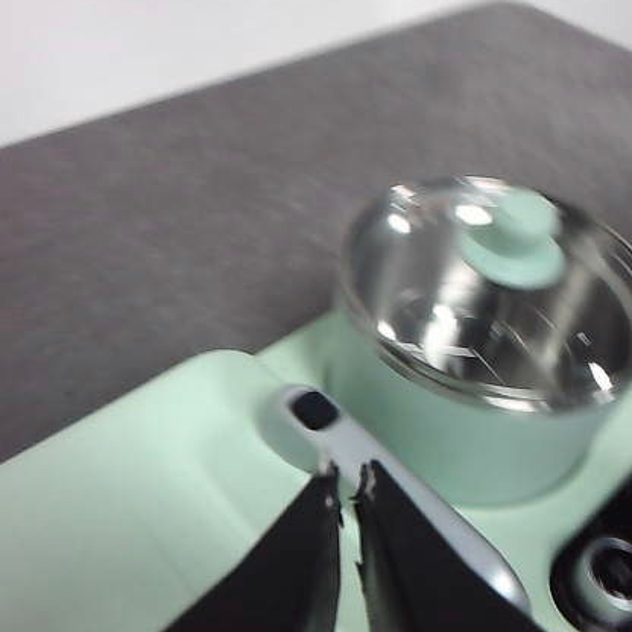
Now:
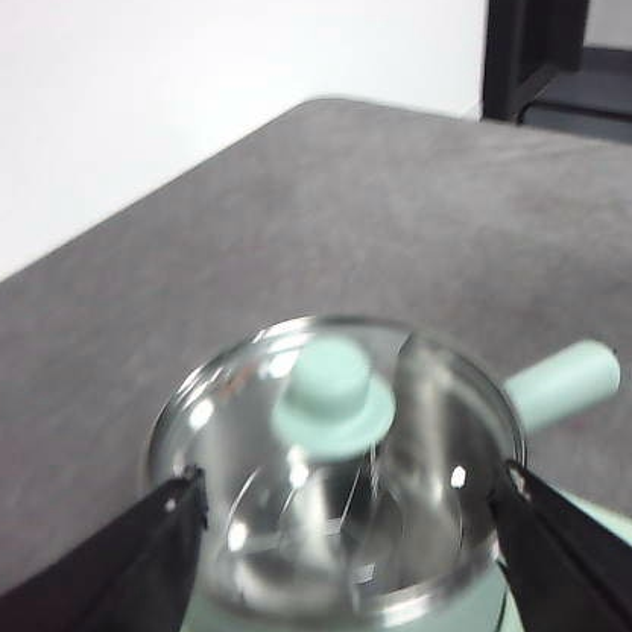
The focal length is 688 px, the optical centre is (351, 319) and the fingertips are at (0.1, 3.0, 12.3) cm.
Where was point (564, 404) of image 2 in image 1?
out of view
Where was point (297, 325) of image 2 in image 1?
[491, 182]
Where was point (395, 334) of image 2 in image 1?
[564, 215]
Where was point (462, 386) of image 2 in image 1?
[611, 272]
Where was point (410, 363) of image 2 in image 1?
[571, 245]
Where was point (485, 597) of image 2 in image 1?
[580, 430]
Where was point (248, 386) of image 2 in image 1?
[433, 219]
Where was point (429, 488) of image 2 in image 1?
[545, 350]
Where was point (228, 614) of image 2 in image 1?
[392, 359]
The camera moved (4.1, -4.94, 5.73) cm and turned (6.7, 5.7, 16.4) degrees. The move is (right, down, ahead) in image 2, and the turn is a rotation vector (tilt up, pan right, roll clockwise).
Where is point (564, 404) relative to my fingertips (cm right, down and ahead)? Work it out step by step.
In image 1: out of view, so can't triangulate
Estimated depth ≈ 35.4 cm
Right of the camera = (x - centre x) × depth / focal length = (564 - 351) × 35.4 / 688 = 11.0 cm
Down from the camera = (y - centre y) × depth / focal length = (404 - 319) × 35.4 / 688 = 4.4 cm
Offset = (right, down, depth) - fingertips = (11.0, 4.4, 35.4) - (0.1, 3.0, 12.3) = (10.9, 1.4, 23.1) cm
Would closing now pinch that exact spot? no
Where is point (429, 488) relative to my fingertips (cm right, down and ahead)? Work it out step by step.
In image 1: (545, 350)
Lens distortion: small
With the camera's turn undone = (545, 350) rotated by (-6.7, -5.7, -16.4) degrees = (487, 383)
Parallax in y = 383 - 488 = -105 px
Pixels from centre = 383 - 319 = 64 px
Depth = (focal length × move down - pixels from centre × move ahead) / parallax = (688 × (-4.94) - 64 × 5.73) / (-105) = (-3398.72 - 366.72) / (-105) = -3765.44 / (-105) = 35.9 cm
Right of the camera = (x - centre x) × depth / focal length = (429 - 351) × 35.9 / 688 = 4.1 cm
Down from the camera = (y - centre y) × depth / focal length = (488 - 319) × 35.9 / 688 = 8.8 cm
Offset = (right, down, depth) - fingertips = (4.1, 8.8, 35.9) - (0.1, 3.0, 12.3) = (4.0, 5.8, 23.6) cm
Would closing now pinch that exact spot? no
